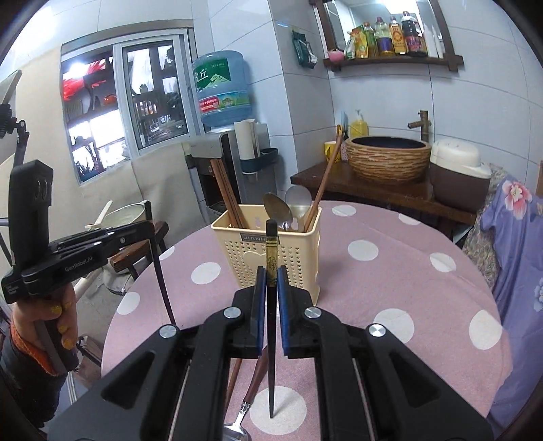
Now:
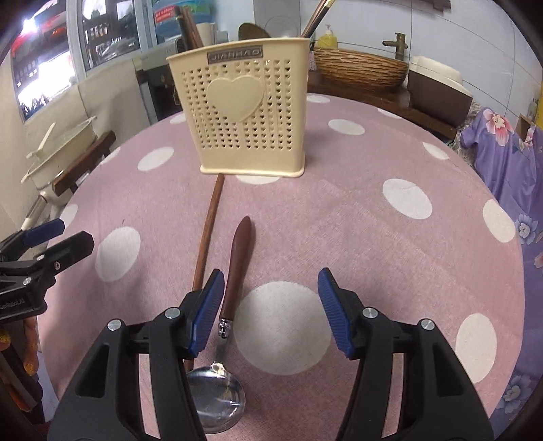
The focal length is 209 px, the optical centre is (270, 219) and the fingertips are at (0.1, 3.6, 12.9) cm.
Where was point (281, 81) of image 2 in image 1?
[294, 260]
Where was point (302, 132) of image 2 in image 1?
[312, 287]
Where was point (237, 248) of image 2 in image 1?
[260, 364]
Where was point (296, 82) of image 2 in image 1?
[304, 261]
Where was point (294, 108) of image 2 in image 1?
[304, 275]
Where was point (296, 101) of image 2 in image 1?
[306, 271]
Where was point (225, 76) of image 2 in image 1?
[255, 251]
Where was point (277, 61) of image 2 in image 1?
[290, 248]
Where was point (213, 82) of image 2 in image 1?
[246, 252]
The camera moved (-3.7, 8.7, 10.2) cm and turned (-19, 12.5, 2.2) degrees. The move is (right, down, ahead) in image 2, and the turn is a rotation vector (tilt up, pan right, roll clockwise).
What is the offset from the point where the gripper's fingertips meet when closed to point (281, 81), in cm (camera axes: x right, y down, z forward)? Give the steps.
In image 1: (294, 260)
Lens distortion: too large to triangulate
Depth: about 15.5 cm
Right of the camera: about 1.0 cm
Down from the camera: about -12.2 cm
From the fingertips = (right, down, depth) - fingertips = (1.0, -12.2, 15.5) - (0.1, 3.6, 12.9) = (0.9, -15.8, 2.6) cm
Between the fingers? no
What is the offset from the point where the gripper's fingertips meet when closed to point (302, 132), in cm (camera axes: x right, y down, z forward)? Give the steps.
In image 1: (312, 287)
Lens distortion: too large to triangulate
Depth: about 20.0 cm
Right of the camera: about 3.3 cm
Down from the camera: about -9.0 cm
From the fingertips = (right, down, depth) - fingertips = (3.3, -9.0, 20.0) - (0.1, 3.6, 12.9) = (3.2, -12.6, 7.1) cm
Between the fingers? no
